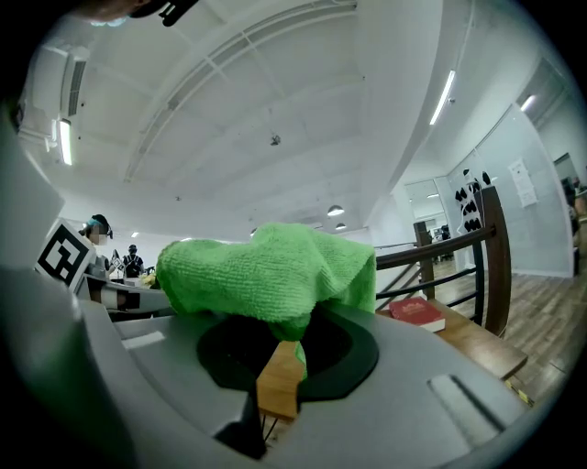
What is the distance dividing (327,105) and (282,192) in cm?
319.6

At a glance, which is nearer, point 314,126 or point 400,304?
point 400,304

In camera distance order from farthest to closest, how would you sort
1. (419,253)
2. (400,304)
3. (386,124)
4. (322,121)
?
1. (322,121)
2. (386,124)
3. (419,253)
4. (400,304)

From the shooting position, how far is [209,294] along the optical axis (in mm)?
64

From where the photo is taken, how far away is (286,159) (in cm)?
342.3

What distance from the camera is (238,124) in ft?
7.14

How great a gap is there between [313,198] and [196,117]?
443.9cm

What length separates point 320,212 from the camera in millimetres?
6170

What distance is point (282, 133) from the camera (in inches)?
102.33

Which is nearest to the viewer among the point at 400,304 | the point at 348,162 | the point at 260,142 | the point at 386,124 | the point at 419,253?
the point at 400,304

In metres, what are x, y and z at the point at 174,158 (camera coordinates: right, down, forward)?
(-2.820, -1.672, 2.433)

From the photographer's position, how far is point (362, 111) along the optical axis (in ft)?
6.84

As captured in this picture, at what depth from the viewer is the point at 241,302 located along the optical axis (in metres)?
0.06

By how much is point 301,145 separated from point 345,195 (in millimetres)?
2958

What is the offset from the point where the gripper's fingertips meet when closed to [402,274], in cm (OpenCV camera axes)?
(171.9, 67.4, 170.1)

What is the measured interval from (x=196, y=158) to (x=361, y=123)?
3877 mm

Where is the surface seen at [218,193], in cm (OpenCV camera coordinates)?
(-250.8, -116.5, 418.1)

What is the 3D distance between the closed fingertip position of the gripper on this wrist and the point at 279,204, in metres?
5.57

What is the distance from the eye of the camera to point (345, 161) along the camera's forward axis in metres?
3.63

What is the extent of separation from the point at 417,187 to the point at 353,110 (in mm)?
2406

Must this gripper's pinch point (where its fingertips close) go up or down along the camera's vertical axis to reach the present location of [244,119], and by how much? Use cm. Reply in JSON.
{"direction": "up", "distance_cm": 210.6}

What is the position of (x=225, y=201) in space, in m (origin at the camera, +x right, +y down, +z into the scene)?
(-2.495, -0.968, 4.633)

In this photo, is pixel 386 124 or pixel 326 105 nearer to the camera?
pixel 386 124

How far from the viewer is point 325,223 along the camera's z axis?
22.154 feet

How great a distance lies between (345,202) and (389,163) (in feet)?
11.64

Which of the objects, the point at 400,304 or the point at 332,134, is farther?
the point at 332,134

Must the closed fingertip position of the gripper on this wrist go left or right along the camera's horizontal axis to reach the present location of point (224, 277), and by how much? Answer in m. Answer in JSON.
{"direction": "left", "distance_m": 0.029}
